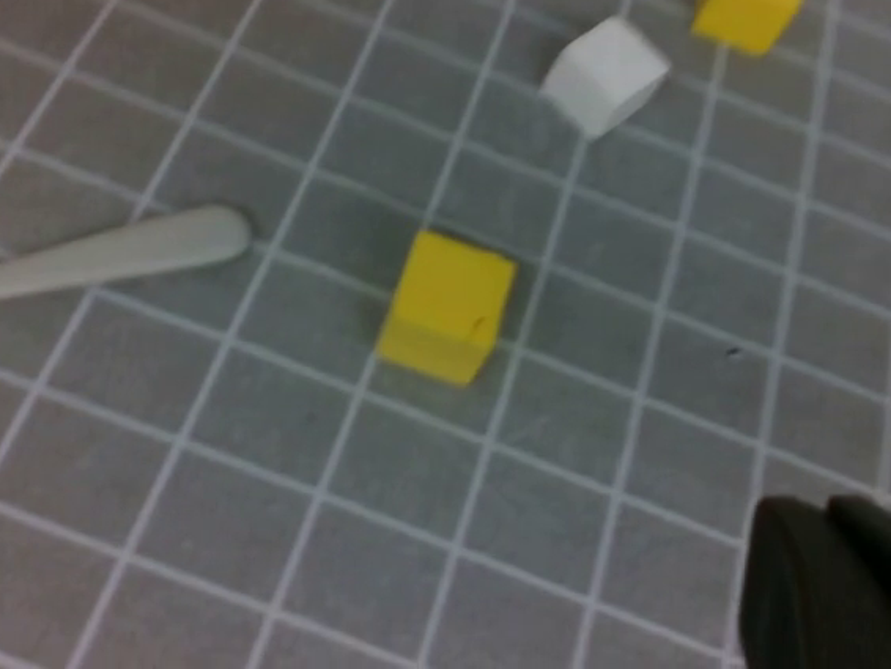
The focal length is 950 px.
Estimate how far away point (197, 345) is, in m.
0.321
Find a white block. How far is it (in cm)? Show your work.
Location: (611, 70)
Edge pixels: (565, 114), (643, 37)
Apparent span = √((643 − 565)² + (114 − 37)²) = 110 px
True span ≈ 4.3 cm
Distance = focal length × true span / apparent span = 950 × 4.3 / 110 = 37.1 cm
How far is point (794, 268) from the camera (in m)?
0.391
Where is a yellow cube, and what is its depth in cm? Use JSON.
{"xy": [439, 329], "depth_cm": 30.4}
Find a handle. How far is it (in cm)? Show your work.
Location: (210, 235)
Edge pixels: (87, 238), (96, 282)
Apparent span = √((96 − 87)² + (282 − 238)²) = 45 px
True span ≈ 1.6 cm
Distance = focal length × true span / apparent span = 950 × 1.6 / 45 = 33.8 cm
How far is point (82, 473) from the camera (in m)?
0.297
